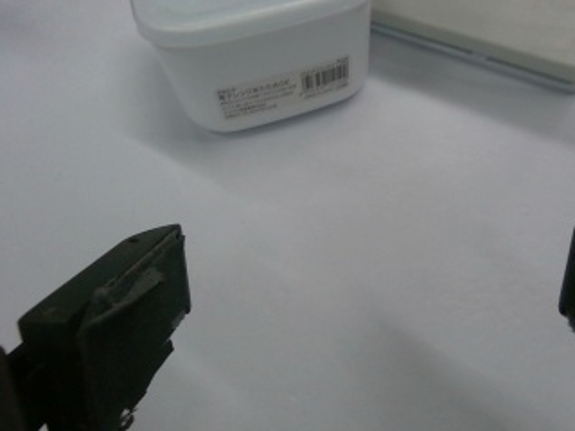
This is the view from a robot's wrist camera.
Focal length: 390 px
the barcode label physical width	1.5 centimeters
length of the barcode label	6.9 centimeters
estimated 3D distance, the barcode label at x=284, y=87 to the tub at x=256, y=54	2.4 centimeters
